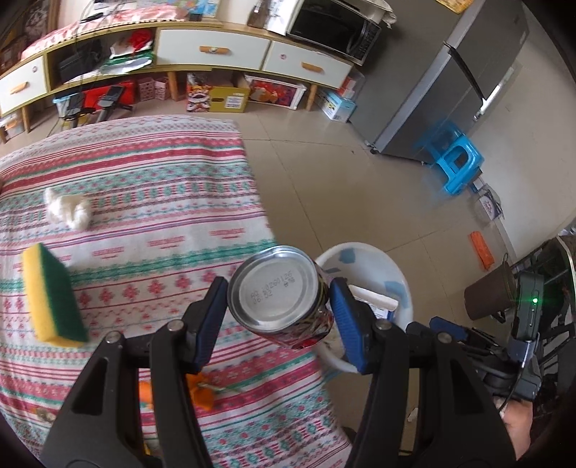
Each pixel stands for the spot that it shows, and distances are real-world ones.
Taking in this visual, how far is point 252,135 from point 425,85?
0.88 m

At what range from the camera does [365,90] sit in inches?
41.63

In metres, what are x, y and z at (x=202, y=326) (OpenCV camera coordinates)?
(-0.029, 0.038, 0.075)

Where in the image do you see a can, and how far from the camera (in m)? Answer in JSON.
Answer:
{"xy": [284, 295], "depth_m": 0.108}

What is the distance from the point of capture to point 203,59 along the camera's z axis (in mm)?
684

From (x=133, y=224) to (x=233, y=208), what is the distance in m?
0.12

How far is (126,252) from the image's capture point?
187mm

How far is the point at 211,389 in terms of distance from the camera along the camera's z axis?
0.14 meters

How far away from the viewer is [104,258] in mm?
174

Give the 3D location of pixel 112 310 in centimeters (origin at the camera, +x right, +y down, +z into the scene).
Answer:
(-15.5, 7.9, 15.3)

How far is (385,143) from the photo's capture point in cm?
105.2

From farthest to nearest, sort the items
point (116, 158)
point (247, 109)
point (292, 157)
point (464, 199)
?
point (464, 199), point (247, 109), point (292, 157), point (116, 158)

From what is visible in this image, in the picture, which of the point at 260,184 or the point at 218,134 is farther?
the point at 260,184

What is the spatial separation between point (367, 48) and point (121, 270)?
1.26 m

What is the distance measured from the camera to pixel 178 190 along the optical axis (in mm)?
244

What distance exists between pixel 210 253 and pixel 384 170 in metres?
1.14

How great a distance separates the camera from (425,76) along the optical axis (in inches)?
27.73

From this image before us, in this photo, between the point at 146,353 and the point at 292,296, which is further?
the point at 292,296
